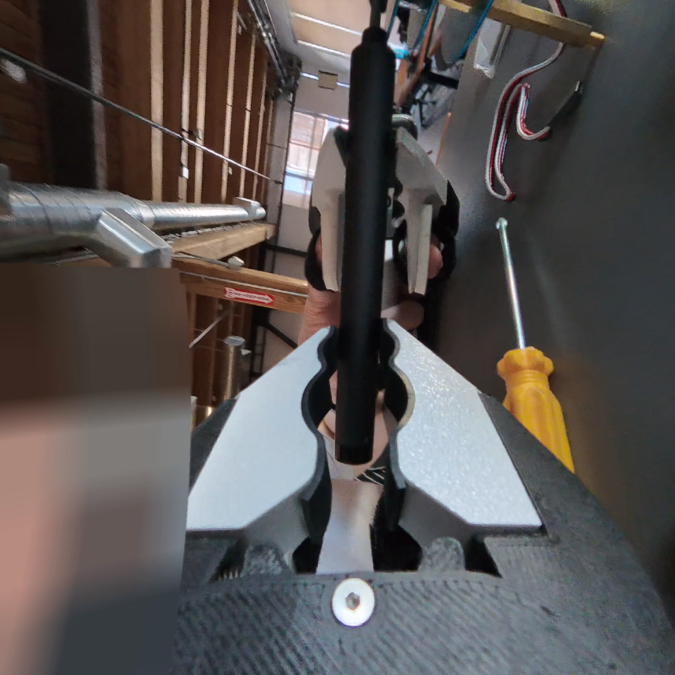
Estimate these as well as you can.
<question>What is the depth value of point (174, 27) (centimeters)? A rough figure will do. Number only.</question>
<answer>411</answer>
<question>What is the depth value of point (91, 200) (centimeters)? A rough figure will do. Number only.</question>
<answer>245</answer>
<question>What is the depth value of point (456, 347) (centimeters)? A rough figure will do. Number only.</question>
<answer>21</answer>
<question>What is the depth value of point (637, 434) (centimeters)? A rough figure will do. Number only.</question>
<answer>8</answer>
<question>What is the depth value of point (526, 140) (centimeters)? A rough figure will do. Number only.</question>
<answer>17</answer>
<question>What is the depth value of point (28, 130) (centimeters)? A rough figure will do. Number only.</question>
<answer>274</answer>
